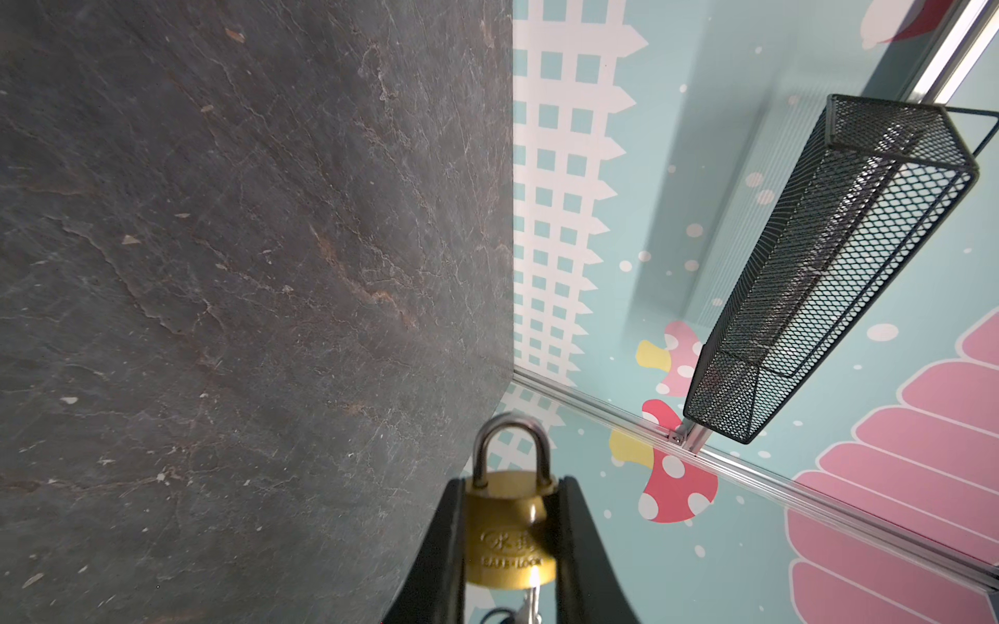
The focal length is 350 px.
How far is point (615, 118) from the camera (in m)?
0.475
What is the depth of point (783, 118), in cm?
40.0
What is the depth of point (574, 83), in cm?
47.1
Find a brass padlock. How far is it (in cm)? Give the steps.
Pixel: (508, 525)
Opposite edges: (465, 500), (543, 501)
Size in the image = sqrt((543 - 465)^2 + (501 - 500)^2) = 78 px
Real size ≈ 1.8 cm
Depth = focal length * real size / size in the image = 350 * 1.8 / 78 = 8.1 cm
